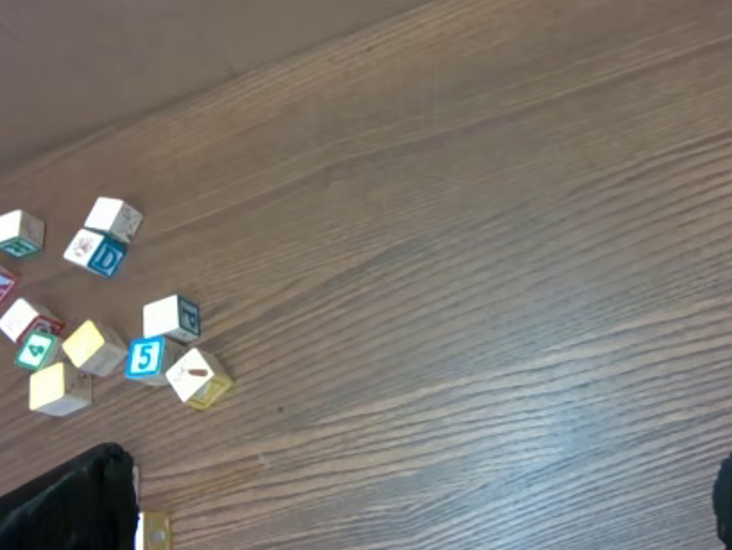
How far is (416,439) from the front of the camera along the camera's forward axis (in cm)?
40.3

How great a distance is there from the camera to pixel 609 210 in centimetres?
41.7

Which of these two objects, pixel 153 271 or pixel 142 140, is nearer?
pixel 153 271

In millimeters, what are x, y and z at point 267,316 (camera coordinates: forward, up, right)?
(487, -33, -78)

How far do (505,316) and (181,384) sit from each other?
0.806 ft

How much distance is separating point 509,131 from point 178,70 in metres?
0.341

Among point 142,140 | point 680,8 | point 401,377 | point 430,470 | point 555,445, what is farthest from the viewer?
point 142,140

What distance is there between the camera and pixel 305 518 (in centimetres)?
41.0

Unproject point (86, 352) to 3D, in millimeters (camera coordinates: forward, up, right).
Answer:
(497, -62, -221)

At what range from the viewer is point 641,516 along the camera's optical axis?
33.5 cm

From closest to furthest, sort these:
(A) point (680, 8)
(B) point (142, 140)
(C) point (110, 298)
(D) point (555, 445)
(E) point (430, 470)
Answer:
(D) point (555, 445)
(E) point (430, 470)
(A) point (680, 8)
(C) point (110, 298)
(B) point (142, 140)

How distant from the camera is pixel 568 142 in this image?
1.480ft

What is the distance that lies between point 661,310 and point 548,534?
0.540 feet

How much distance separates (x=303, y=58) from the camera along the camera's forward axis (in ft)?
1.954

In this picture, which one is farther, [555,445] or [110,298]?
[110,298]

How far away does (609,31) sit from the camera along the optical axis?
480 mm

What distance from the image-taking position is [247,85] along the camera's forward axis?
0.607m

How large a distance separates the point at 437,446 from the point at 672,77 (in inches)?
13.58

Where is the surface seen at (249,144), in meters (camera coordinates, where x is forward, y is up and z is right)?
(0.573, 0.126, -0.109)

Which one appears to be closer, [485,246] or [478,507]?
[478,507]

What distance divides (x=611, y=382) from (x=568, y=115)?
0.223 m

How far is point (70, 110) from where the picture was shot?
63.4cm

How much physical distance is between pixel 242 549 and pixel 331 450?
89 mm
